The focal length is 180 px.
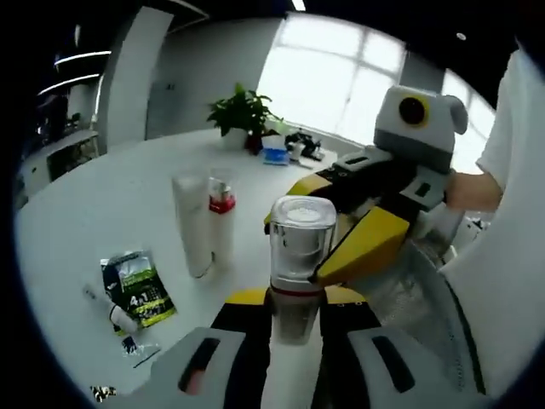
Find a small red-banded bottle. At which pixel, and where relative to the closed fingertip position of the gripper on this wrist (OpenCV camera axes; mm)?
(222, 204), offset (-86, -57, 102)

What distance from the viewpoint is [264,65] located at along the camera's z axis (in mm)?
1819

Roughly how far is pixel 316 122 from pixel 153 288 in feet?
7.703

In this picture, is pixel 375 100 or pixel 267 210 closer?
pixel 267 210

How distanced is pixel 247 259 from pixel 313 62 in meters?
2.459

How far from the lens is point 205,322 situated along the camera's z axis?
7.71 inches

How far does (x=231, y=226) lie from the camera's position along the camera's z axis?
9.82 inches

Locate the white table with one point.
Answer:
[128,187]

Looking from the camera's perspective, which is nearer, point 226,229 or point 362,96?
point 226,229

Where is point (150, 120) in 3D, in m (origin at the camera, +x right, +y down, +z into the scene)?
(-2.384, -1.524, 2.086)

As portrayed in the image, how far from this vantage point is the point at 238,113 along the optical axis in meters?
0.804

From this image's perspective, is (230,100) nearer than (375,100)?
Yes

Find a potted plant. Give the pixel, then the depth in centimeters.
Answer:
(243, 111), 83.9 centimeters

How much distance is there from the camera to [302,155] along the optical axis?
3.935 ft

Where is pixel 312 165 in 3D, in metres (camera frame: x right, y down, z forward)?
(0.127, -0.260, 1.031)

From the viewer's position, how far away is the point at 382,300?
0.213 meters

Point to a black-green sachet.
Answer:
[136,285]

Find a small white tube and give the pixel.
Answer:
(112, 312)

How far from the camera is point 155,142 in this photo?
2.663 feet

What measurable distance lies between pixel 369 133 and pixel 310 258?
7.946ft

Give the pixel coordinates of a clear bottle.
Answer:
[301,227]

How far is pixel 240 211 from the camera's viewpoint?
450 millimetres

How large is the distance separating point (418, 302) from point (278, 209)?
0.229 meters
